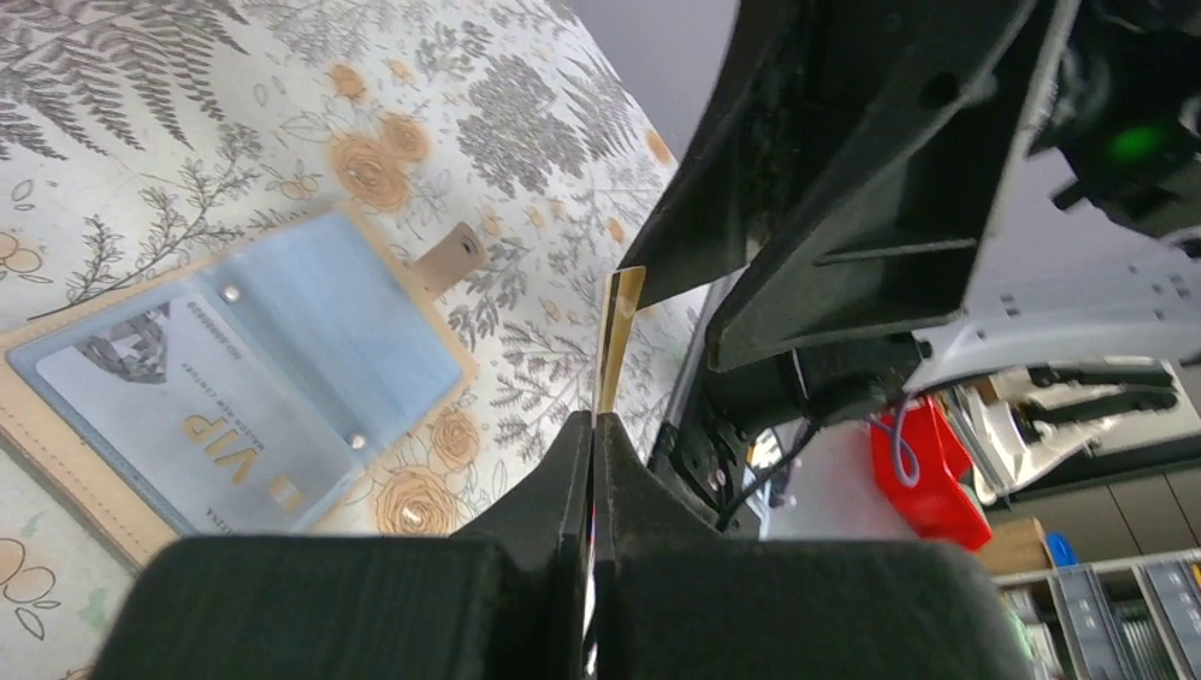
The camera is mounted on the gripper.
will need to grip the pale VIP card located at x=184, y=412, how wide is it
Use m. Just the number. 0.054
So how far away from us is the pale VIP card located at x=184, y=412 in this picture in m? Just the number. 0.204
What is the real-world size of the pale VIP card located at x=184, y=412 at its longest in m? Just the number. 0.088
